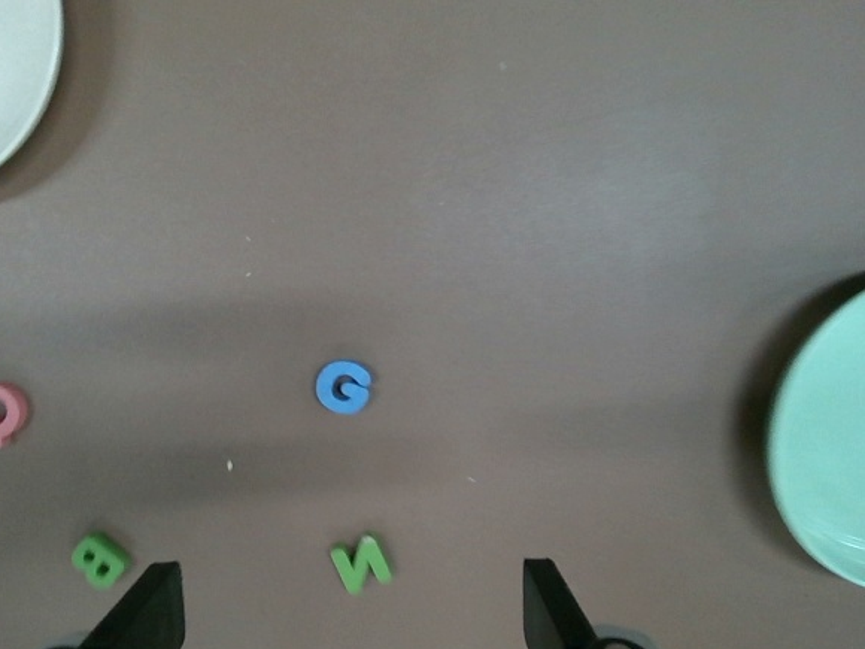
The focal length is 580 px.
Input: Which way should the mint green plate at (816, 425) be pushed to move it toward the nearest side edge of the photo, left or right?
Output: Right
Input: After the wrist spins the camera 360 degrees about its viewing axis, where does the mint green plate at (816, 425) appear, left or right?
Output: Right
